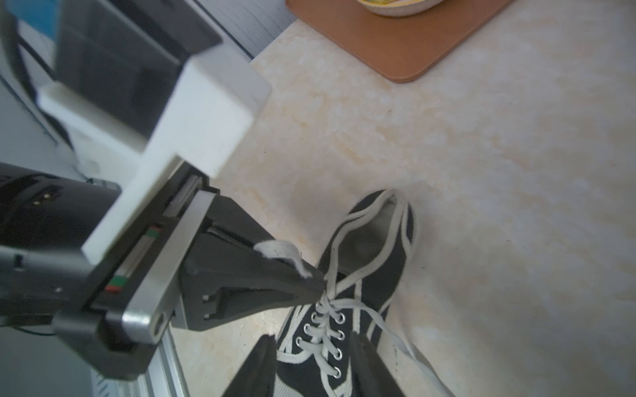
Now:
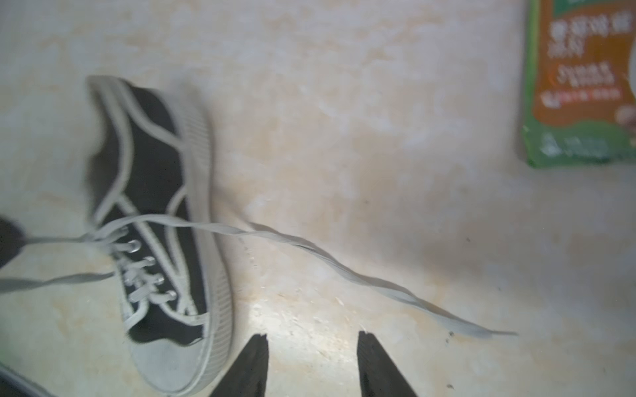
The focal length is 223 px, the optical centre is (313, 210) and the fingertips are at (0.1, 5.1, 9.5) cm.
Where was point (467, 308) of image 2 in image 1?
out of view
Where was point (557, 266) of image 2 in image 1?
out of view
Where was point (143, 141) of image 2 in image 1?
[397, 248]
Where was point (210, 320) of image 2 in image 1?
out of view
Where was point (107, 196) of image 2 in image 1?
[353, 274]
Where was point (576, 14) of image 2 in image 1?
out of view
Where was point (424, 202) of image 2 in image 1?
out of view
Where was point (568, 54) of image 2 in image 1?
out of view
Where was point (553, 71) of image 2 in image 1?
out of view
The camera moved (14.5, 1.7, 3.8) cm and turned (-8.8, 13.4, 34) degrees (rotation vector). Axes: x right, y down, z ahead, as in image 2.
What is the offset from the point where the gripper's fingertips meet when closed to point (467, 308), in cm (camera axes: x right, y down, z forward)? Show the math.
In image 1: out of view, so can't triangulate
Estimated depth ≈ 16.9 cm
Right of the camera ≈ 11.7 cm
Down from the camera ≈ 6.9 cm
From the fingertips = (right, down, depth) - fingertips = (11.7, 6.9, 16.9) - (0.1, 5.1, 9.5) = (11.6, 1.8, 7.4) cm
Between the fingers? no
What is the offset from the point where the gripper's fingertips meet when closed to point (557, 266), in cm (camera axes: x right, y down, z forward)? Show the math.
In image 1: out of view, so can't triangulate
Estimated depth ≈ 15.8 cm
Right of the camera ≈ 17.4 cm
Down from the camera ≈ 3.7 cm
From the fingertips = (right, down, depth) - fingertips = (17.4, 3.7, 15.8) - (0.1, 5.1, 9.5) = (17.3, -1.4, 6.3) cm
Between the fingers? no
